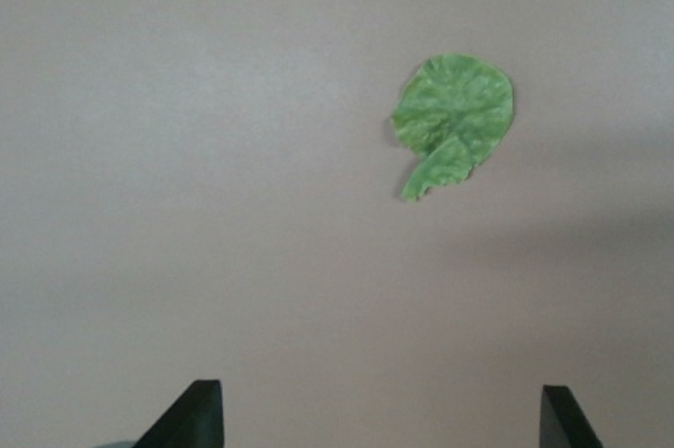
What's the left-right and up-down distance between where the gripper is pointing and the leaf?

0.046 m to the right, 0.122 m up.

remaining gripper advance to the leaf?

~0.365 m.

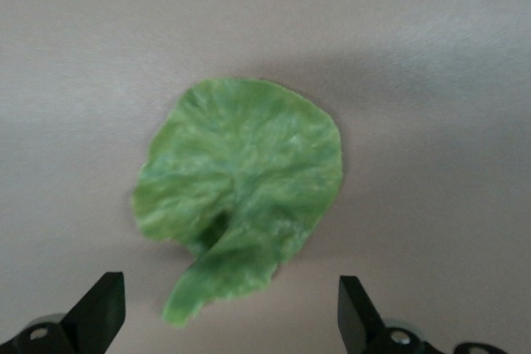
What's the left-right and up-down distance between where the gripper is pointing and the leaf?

0.002 m to the right, 0.046 m up.

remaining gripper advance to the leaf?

~0.045 m.

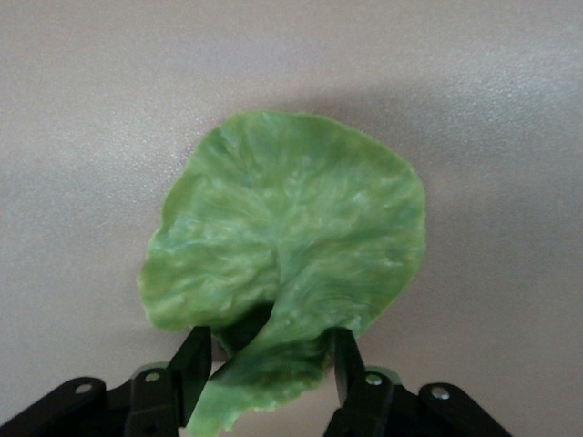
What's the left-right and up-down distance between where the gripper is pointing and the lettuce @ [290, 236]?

0.009 m to the right, 0.059 m up.

